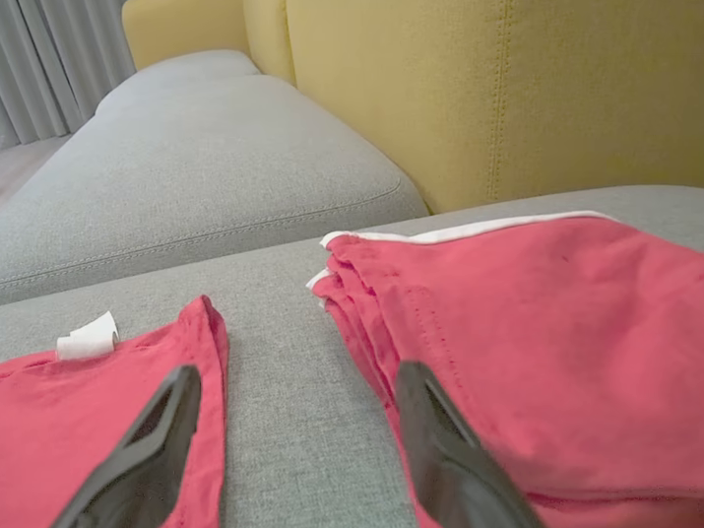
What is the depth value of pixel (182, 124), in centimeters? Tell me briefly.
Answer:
The depth of pixel (182, 124) is 82.1 centimeters.
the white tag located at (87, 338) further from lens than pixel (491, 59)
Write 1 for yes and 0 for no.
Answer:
0
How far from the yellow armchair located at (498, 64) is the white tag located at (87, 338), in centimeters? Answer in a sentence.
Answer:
The segment joining the white tag located at (87, 338) and the yellow armchair located at (498, 64) has a length of 42.0 centimeters.
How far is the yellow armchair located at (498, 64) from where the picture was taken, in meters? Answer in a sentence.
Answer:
The range from the camera to the yellow armchair located at (498, 64) is 0.477 meters.
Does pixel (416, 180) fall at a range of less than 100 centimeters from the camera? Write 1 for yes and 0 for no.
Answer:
1
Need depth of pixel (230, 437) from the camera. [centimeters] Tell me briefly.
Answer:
The z-distance from the camera to pixel (230, 437) is 17.1 centimeters.
